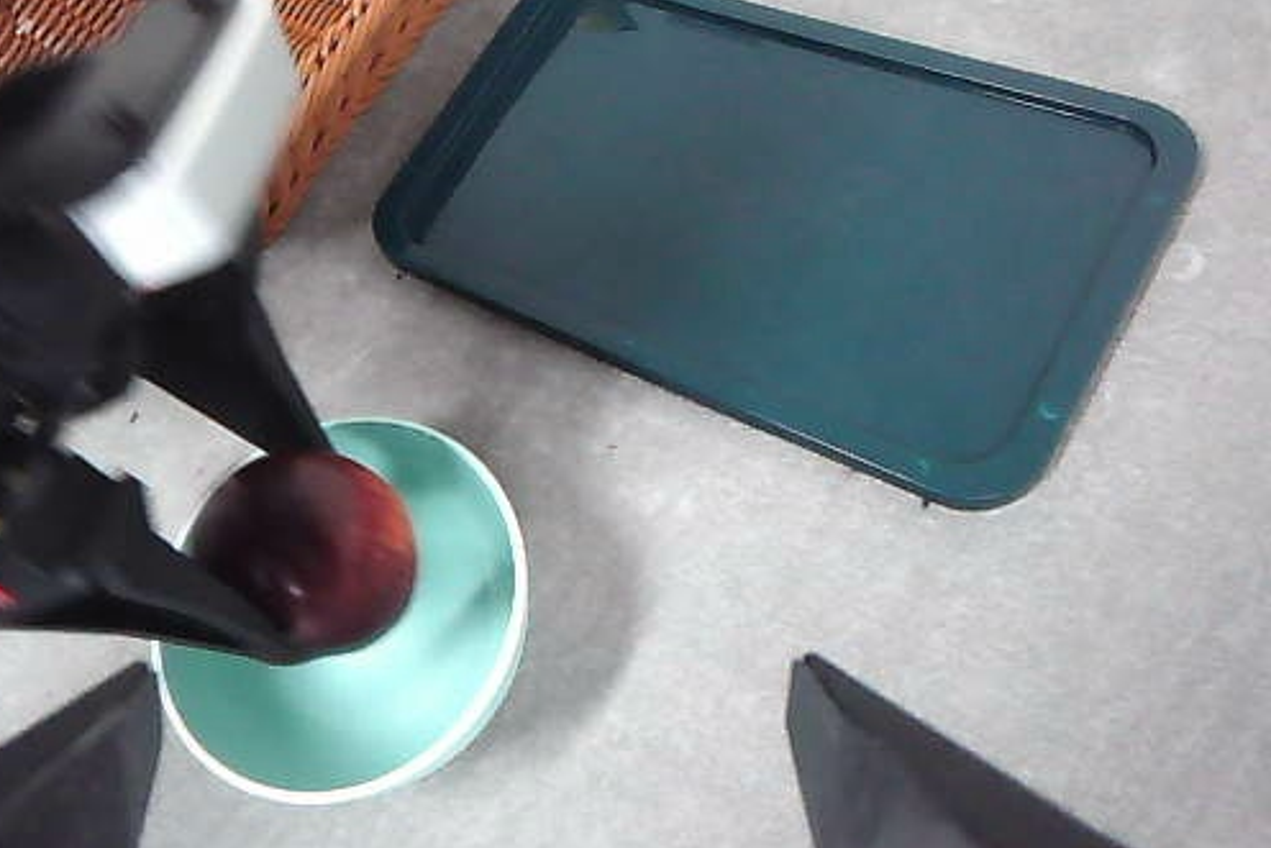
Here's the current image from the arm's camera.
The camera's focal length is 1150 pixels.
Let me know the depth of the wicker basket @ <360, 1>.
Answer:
Depth: 448 millimetres.
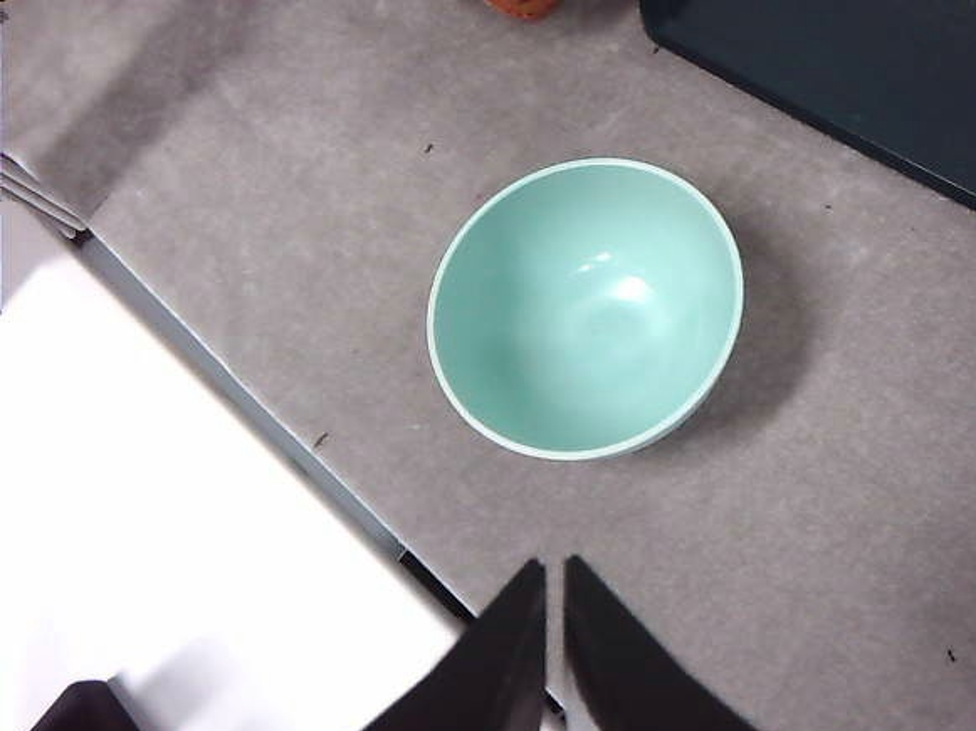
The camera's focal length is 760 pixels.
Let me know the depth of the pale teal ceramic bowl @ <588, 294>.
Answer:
Depth: 336 millimetres.
